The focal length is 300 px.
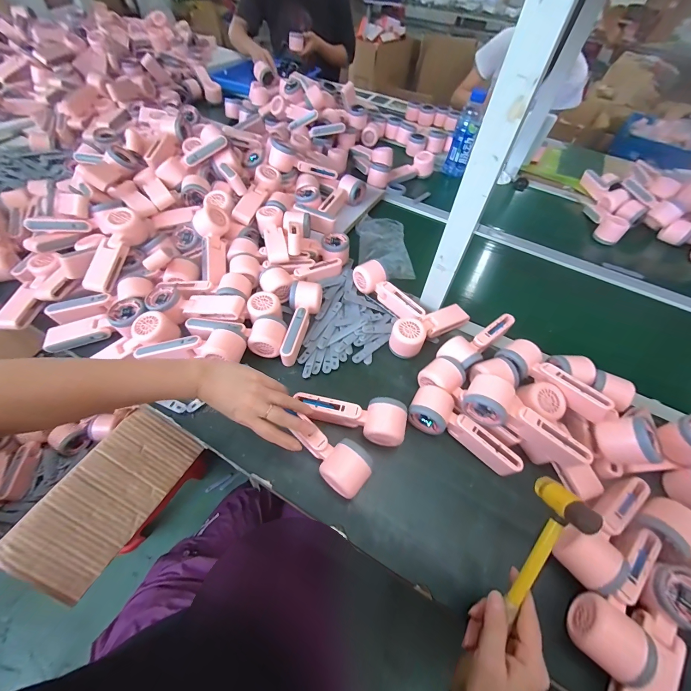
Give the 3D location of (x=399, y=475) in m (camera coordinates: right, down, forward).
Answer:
(0.077, 0.187, 0.435)

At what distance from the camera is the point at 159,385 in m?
0.350

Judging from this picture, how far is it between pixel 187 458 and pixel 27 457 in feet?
1.329

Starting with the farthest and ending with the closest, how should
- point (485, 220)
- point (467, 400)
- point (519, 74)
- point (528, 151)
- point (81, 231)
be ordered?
point (485, 220) → point (528, 151) → point (81, 231) → point (467, 400) → point (519, 74)

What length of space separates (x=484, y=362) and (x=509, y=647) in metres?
0.340

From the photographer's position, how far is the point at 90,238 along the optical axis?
59.4 centimetres

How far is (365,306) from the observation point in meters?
0.589

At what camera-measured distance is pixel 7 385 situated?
257 mm

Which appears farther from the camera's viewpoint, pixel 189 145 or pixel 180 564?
pixel 189 145

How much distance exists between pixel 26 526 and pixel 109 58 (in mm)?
1229

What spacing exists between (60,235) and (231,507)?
0.621 m

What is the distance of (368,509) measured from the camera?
0.409 m

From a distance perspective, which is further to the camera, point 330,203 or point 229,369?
point 330,203

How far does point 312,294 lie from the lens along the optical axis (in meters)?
0.558

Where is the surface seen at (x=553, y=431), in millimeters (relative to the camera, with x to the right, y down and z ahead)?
(275, 115, 401)

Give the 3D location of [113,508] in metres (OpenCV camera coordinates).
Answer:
(-0.361, 0.254, 0.472)

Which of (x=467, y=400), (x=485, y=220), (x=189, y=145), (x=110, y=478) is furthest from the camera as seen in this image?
(x=485, y=220)

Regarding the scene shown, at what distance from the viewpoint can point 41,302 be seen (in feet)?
1.733

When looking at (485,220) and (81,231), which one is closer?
(81,231)

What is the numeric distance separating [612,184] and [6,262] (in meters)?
1.457

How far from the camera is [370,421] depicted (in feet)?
1.437

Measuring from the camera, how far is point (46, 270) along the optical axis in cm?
54.9

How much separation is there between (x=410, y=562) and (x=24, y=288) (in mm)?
768
